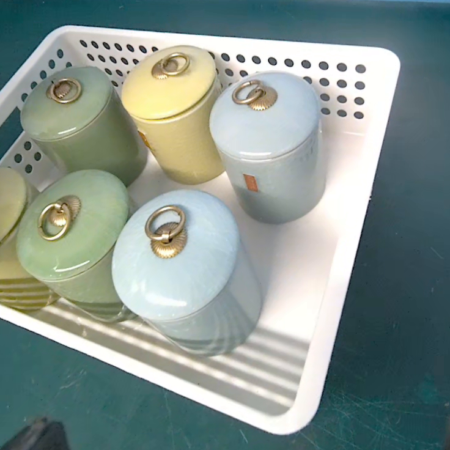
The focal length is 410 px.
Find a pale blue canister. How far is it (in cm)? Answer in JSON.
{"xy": [184, 277], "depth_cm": 23.5}
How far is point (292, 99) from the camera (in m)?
0.29
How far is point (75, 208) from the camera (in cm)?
27.2
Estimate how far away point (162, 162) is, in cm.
36.7
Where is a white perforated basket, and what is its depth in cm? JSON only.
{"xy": [262, 382], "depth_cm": 28.7}
